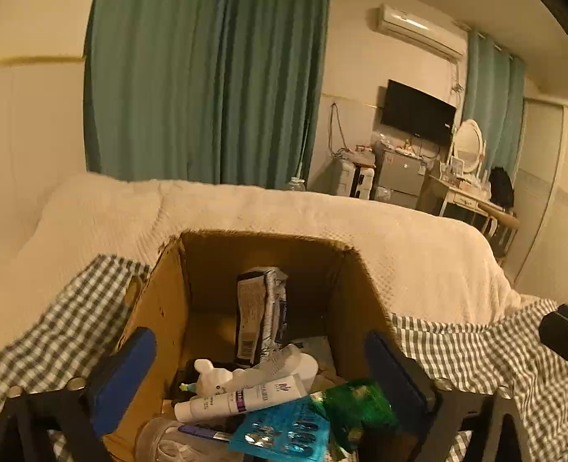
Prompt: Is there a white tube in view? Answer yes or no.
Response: Yes.

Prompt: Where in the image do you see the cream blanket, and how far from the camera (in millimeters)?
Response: [311, 222], 528 mm

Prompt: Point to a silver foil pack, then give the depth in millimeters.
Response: [261, 310], 255 mm

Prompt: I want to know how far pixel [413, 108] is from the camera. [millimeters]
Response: About 1815 mm.

